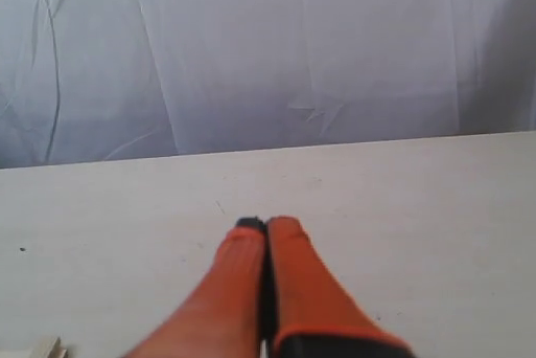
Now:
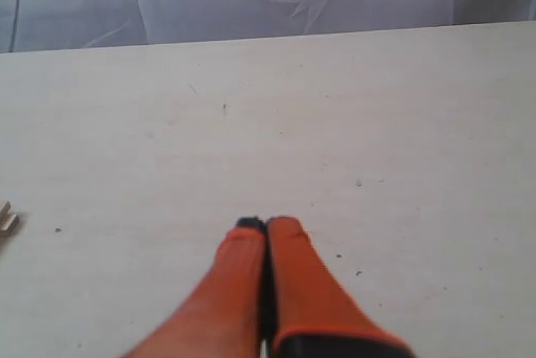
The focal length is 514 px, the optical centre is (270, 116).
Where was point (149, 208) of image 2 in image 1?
hidden
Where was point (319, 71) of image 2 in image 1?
[335, 186]
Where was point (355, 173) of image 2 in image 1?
[373, 302]
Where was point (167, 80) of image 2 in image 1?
[196, 195]
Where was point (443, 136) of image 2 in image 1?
[453, 262]
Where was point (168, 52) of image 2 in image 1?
[196, 164]
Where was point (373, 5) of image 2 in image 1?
[383, 110]
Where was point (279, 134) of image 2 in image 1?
hidden
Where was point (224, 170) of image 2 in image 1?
hidden
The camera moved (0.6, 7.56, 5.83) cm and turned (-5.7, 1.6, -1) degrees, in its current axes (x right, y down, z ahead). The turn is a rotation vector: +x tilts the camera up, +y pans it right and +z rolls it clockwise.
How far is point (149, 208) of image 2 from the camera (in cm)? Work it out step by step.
Same point in image 1: hidden, so can't triangulate
Estimated depth ≈ 41.4 cm
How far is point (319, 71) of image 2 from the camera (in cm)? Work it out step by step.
Same point in image 1: (335, 186)
Lens distortion: small
With the camera's turn undone = (335, 186) rotated by (5.7, -1.6, 1) degrees = (319, 135)
Parallax in y = 135 - 71 = 64 px
Pixels from centre = 135 - 116 = 19 px
Depth = (focal length × move down - pixels from centre × move ahead) / parallax = (514 × 7.56 - 19 × 5.83) / 64 = (3885.84 - 110.77) / 64 = 3775.07 / 64 = 59.0 cm
